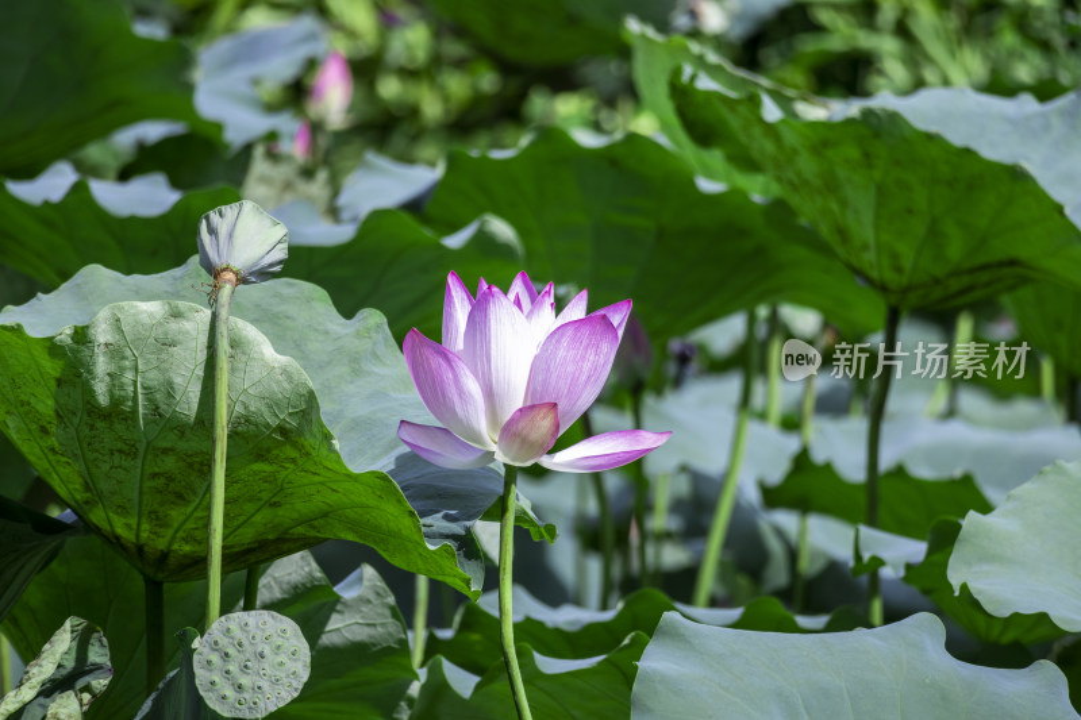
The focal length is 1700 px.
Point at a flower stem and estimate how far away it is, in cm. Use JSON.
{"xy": [218, 449], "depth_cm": 125.7}
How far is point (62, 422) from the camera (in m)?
1.39
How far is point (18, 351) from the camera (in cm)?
136.3
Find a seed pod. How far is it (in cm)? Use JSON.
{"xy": [252, 663], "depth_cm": 122.2}
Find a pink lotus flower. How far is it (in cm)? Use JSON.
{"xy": [516, 381], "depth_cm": 127.7}
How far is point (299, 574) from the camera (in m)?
1.66
